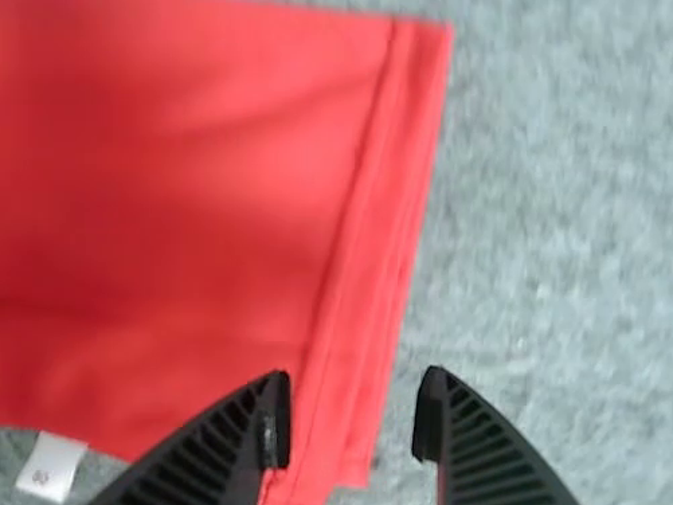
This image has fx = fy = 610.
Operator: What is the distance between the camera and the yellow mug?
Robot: I can't spot any yellow mug.
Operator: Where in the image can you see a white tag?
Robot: column 47, row 465
